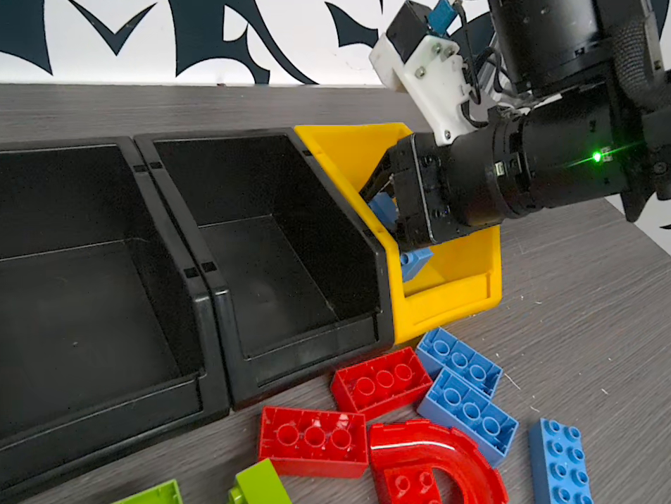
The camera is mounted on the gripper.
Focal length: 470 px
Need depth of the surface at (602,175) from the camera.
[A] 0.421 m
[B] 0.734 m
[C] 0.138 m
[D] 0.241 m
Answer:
[D] 0.241 m
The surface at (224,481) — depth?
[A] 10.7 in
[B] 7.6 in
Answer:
[A] 10.7 in
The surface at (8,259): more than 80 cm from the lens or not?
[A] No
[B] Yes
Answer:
[A] No
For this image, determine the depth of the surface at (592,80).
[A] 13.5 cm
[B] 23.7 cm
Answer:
[B] 23.7 cm
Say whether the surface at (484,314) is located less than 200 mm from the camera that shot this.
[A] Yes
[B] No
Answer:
[B] No
